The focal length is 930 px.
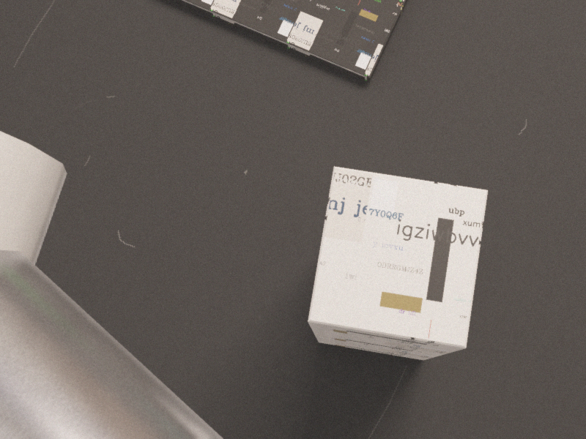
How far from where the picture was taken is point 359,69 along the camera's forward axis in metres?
0.595

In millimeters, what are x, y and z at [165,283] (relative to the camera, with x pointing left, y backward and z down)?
(81, -588, 41)

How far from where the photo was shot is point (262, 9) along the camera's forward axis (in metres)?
0.605

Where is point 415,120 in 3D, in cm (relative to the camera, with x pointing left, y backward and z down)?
(-7.9, -59.8, -6.4)

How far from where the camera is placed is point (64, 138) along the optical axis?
1.995 feet

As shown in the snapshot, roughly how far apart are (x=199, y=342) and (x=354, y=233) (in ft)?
0.727

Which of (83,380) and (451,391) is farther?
(451,391)

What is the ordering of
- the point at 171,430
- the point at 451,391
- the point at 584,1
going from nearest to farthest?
the point at 171,430, the point at 451,391, the point at 584,1

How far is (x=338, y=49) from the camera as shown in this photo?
1.961ft

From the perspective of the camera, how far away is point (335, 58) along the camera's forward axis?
23.49 inches

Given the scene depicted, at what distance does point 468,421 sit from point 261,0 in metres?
0.298

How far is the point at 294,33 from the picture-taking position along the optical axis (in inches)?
23.67

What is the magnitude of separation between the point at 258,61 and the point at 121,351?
35.5 centimetres

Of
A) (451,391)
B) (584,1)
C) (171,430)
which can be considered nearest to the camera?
(171,430)

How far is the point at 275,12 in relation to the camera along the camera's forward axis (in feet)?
1.982

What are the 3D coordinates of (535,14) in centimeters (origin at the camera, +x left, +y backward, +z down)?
(-15.9, -60.7, -13.5)

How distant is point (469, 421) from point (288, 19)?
27.9 centimetres

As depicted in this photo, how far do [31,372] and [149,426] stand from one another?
0.037 m

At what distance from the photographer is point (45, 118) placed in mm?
611

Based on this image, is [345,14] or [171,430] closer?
[171,430]

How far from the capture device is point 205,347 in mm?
579

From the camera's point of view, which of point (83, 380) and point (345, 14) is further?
point (345, 14)

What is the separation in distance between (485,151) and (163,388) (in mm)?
361
